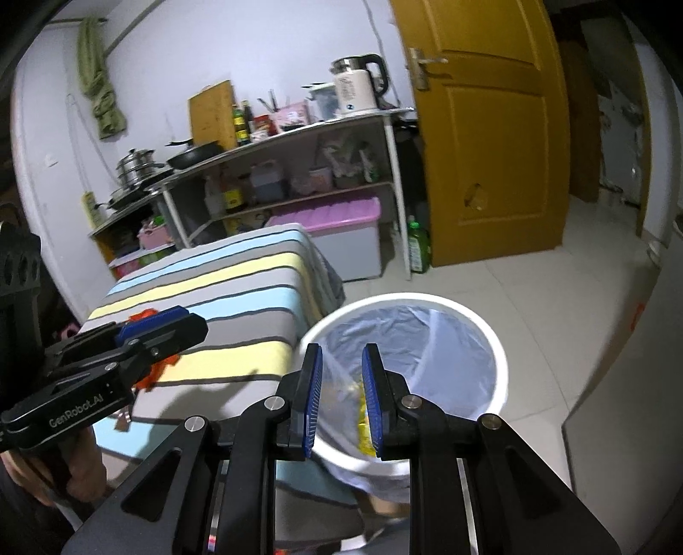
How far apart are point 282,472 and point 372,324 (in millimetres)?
248

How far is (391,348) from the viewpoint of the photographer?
39.9 centimetres

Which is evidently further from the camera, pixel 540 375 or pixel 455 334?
pixel 540 375

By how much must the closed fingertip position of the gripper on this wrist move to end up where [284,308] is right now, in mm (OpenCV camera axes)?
(-70, -10, 192)

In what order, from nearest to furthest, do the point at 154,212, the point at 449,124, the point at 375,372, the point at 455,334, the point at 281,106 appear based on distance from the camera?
1. the point at 375,372
2. the point at 455,334
3. the point at 449,124
4. the point at 281,106
5. the point at 154,212

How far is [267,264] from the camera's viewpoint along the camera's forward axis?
424 millimetres

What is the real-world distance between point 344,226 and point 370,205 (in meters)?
0.177

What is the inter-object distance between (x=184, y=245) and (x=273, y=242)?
0.892m

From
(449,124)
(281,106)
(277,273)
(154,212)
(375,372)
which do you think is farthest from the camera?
(154,212)

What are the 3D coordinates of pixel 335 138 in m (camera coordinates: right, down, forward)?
(-0.017, -0.639, 1.008)

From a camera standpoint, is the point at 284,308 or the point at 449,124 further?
the point at 449,124

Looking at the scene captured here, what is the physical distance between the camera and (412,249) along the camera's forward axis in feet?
3.683

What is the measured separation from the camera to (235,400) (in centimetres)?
21.5

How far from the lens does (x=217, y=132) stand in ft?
3.669

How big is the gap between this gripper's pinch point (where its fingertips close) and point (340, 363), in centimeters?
25.3

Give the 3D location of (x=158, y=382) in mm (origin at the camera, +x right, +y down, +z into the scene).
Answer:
(-217, 115, 245)

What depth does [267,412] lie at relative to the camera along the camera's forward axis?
0.074 m

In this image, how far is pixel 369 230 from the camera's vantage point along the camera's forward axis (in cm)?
105.9

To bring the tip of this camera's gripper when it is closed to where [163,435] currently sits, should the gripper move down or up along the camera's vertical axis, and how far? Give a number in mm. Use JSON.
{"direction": "down", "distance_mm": 110}

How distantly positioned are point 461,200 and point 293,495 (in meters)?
1.147

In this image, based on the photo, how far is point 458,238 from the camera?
1101 millimetres

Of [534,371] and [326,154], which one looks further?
[326,154]

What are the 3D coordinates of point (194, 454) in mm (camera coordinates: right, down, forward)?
(-40, 47, 54)

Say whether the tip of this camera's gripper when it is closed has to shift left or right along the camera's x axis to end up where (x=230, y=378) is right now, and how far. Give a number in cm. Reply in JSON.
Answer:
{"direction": "left", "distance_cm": 11.2}

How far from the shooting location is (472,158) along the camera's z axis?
88.9 cm

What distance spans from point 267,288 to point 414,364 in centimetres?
25.8

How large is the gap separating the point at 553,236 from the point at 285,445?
5.143 ft
